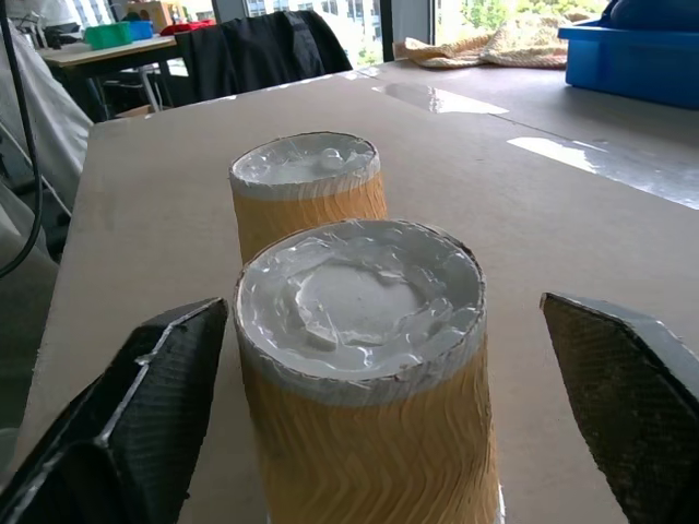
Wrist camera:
> The spot at pixel 119,353 or the spot at pixel 425,100, which one's closer?
The spot at pixel 119,353
> Depth check: which is nearer the camera, the spot at pixel 334,255 or the spot at pixel 139,249?
The spot at pixel 334,255
> Hey, which is nearer the camera, the spot at pixel 311,421 or the spot at pixel 237,62?
The spot at pixel 311,421
> What's the straight distance from the spot at pixel 119,353 over to the spot at pixel 141,215?
28.9 cm
> From the camera, how far is the spot at pixel 141,215?
32.8 cm
